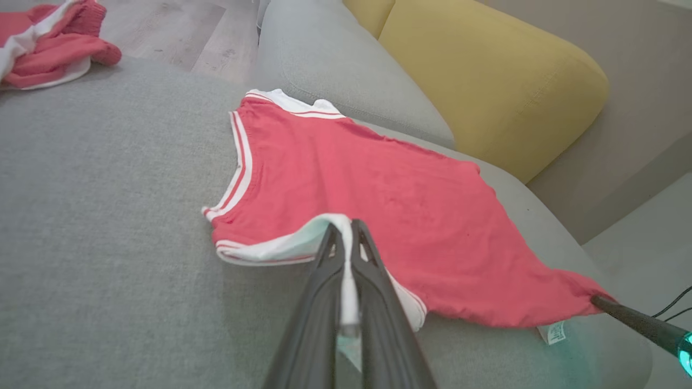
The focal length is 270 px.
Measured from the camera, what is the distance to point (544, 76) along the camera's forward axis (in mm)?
662

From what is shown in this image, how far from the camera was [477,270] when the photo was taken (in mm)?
302

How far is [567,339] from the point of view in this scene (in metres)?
0.316

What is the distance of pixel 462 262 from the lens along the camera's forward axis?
0.987 ft

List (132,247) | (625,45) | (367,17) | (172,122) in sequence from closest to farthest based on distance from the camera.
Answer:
(132,247) < (172,122) < (625,45) < (367,17)

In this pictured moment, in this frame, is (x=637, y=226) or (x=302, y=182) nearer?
(x=302, y=182)

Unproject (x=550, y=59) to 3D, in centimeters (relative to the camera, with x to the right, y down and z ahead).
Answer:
(52.7, -37.8, 65.5)

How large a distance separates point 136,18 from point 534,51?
1688 millimetres

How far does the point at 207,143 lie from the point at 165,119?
0.054m

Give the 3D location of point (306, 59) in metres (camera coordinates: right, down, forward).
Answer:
(-0.100, -0.378, 0.671)

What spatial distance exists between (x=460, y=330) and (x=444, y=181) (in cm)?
23.0

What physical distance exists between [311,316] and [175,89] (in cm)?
36.7

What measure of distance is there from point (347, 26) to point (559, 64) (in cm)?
84.9

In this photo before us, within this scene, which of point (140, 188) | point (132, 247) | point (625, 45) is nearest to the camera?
point (132, 247)

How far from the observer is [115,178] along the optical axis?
0.203 meters

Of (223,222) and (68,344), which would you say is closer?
(68,344)

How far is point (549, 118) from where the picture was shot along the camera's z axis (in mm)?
708

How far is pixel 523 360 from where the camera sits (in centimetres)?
26.5

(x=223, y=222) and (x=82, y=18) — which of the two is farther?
(x=82, y=18)

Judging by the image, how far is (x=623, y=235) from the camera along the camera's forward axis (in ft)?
2.635

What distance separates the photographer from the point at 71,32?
31.7 cm

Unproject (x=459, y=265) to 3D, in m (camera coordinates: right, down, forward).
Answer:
(0.128, 0.067, 0.295)

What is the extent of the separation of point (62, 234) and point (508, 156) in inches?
36.97
